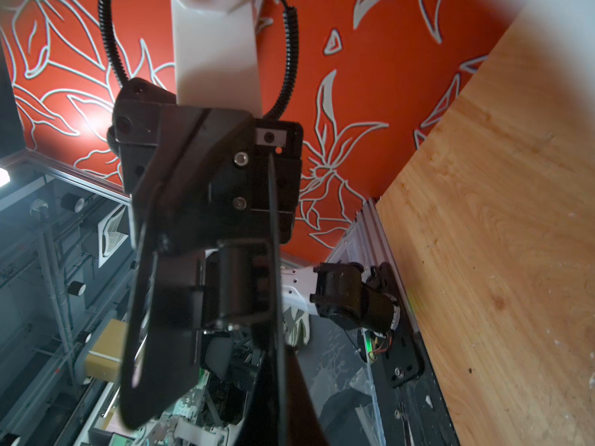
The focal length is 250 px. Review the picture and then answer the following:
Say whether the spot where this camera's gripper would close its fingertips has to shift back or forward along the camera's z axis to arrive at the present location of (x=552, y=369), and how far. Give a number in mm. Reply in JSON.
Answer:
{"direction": "forward", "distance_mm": 151}

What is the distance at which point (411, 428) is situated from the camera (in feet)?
1.156

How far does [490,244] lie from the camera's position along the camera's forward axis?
1.109 ft

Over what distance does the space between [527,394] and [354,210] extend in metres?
0.503

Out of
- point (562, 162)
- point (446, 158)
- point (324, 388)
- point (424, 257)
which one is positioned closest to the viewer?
point (562, 162)

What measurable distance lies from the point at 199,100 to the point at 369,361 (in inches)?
19.01

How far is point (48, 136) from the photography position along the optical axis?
626mm

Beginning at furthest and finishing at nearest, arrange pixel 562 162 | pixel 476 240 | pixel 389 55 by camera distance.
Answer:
pixel 389 55, pixel 476 240, pixel 562 162

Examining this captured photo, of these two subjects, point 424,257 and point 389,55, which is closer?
point 424,257

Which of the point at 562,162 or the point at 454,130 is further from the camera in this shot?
the point at 454,130

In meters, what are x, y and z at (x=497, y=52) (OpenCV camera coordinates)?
(0.333, -0.266, 0.437)

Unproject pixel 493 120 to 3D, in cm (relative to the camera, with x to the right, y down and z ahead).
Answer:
(29.5, -14.5, 39.7)

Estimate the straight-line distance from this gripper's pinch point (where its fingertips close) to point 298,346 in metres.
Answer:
0.727

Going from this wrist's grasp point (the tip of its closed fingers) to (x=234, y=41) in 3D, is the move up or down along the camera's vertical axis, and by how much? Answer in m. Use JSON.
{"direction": "up", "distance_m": 0.134}

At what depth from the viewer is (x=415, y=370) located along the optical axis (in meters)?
0.368

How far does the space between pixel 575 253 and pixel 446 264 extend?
14.1 centimetres

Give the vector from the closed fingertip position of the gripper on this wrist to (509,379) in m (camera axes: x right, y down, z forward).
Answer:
(0.220, 0.100, 0.177)

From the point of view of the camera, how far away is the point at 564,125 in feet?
1.006

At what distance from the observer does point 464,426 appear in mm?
295

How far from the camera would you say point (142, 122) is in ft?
0.421

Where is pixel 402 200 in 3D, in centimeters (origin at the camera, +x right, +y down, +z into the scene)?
(22.1, -4.6, 54.7)

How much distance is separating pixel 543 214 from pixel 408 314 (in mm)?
216

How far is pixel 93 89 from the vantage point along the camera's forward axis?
55.5 centimetres

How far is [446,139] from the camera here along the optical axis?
0.482 meters

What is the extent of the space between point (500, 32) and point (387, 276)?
1.553 feet

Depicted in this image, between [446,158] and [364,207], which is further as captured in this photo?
[364,207]

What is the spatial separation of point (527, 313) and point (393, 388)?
214 mm
